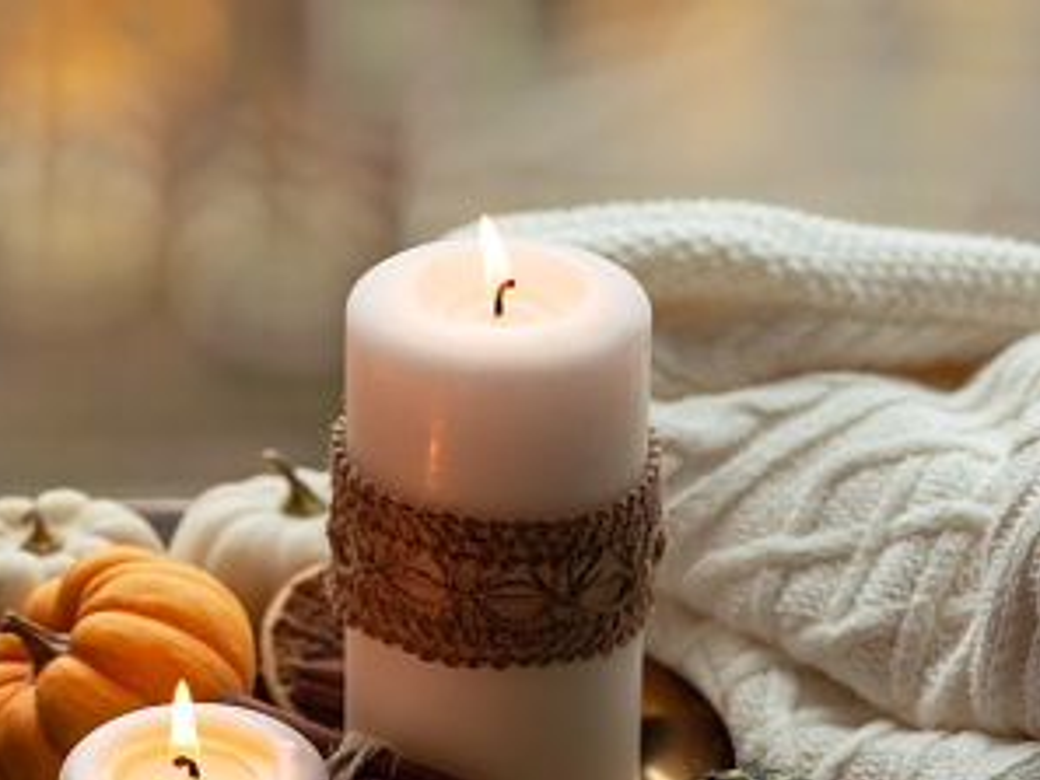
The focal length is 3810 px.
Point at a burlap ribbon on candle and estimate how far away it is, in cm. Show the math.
Position in the image: (495, 575)
Opposite edges: (330, 568), (653, 582)
Apparent size = √((653 − 330)² + (582 − 568)²) = 323 px
True size ≈ 7.2 cm
Distance = focal length × true size / apparent size = 3810 × 7.2 / 323 = 84.9 cm
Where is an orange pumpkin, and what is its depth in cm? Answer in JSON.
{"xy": [92, 669], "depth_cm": 90.5}
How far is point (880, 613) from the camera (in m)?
0.893
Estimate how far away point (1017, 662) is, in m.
0.861
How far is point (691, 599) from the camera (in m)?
0.945
